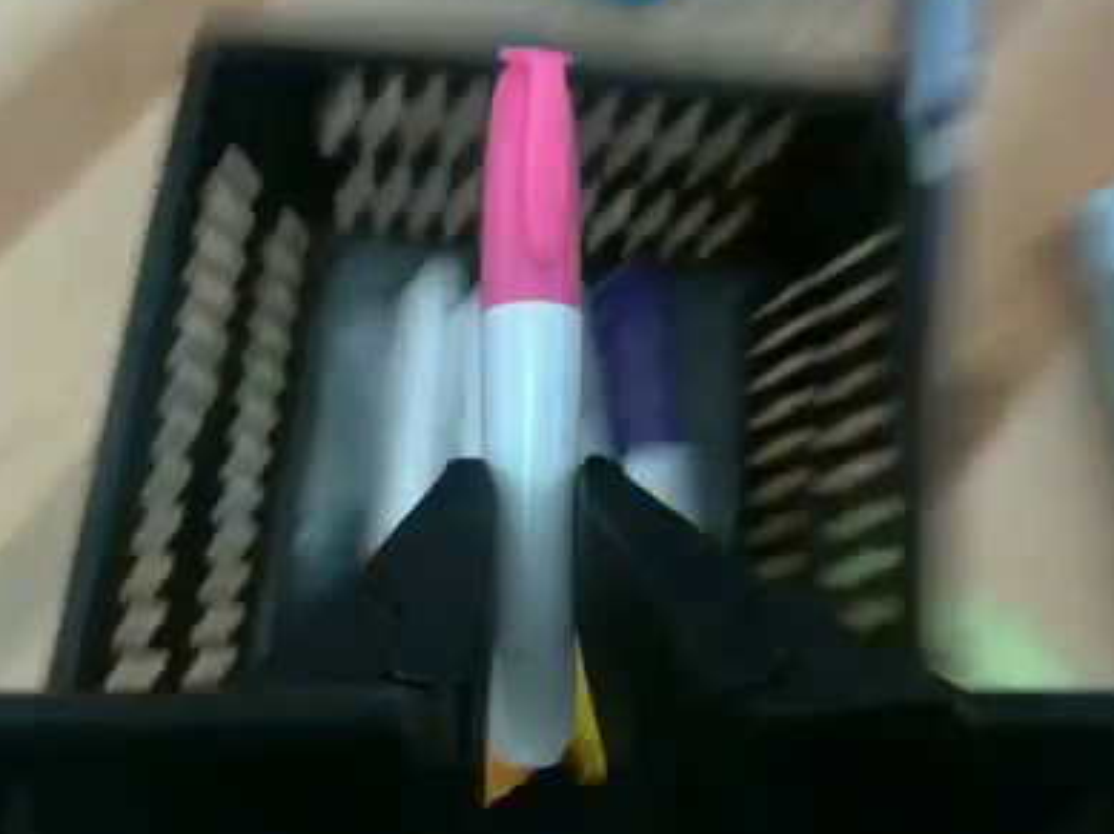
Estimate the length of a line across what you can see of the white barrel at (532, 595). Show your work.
Physical span ~ 5.0 cm
Edge pixels: (532, 305), (532, 766)
Apparent span = 766 - 305 = 461 px
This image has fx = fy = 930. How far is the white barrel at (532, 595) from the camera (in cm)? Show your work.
Depth = focal length * physical span / apparent span = 930 * 5.0 / 461 = 10.1 cm
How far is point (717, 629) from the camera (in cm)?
6.8
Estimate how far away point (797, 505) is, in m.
0.152
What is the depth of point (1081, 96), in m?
0.194
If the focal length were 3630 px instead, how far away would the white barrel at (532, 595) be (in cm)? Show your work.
Depth = focal length * physical span / apparent span = 3630 * 5.0 / 461 = 39.4 cm
